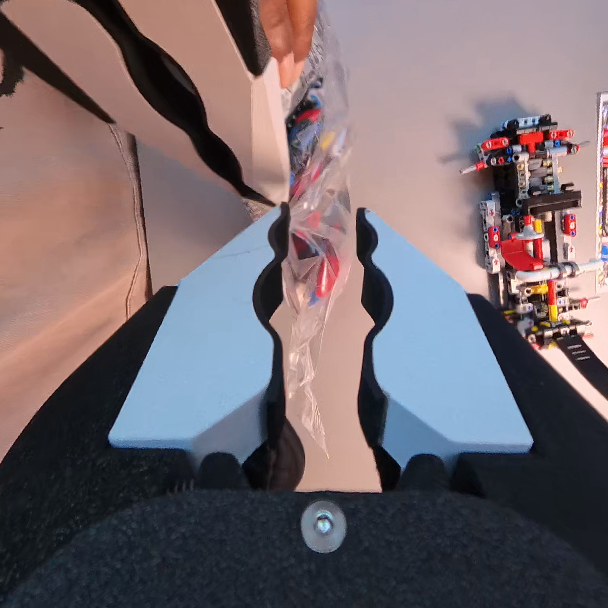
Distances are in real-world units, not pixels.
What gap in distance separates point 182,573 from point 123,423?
0.090 ft

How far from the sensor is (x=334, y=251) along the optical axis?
195mm

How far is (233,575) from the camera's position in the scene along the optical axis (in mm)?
51

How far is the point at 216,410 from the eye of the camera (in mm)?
71

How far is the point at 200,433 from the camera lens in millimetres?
69

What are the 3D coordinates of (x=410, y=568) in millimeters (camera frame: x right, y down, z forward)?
(13, 30, 50)

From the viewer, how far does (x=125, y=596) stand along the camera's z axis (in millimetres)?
50

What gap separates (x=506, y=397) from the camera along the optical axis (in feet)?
0.233

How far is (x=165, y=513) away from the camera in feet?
0.184

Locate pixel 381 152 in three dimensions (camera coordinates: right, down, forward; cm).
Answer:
(7.7, -14.9, 36.1)

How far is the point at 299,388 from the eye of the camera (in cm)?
41.0

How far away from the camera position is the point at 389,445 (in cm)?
8.0

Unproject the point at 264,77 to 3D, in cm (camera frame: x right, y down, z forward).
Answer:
(-1.1, -6.6, 10.6)
